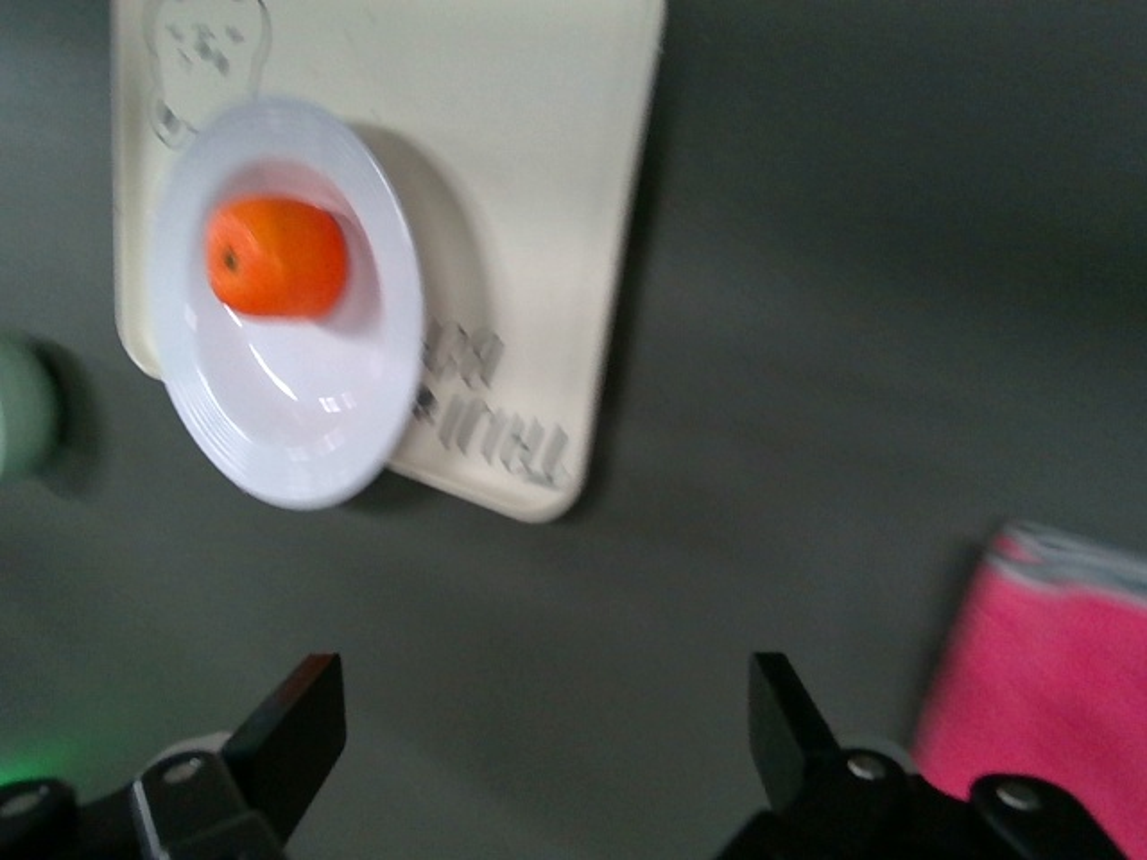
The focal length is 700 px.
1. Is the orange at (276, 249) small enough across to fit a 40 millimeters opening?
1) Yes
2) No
2
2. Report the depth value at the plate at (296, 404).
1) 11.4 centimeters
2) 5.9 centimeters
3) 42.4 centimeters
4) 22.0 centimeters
3
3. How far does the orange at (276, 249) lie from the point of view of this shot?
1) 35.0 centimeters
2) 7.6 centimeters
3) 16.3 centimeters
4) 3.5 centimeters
1
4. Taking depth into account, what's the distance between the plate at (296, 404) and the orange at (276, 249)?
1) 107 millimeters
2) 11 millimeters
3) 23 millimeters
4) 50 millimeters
1
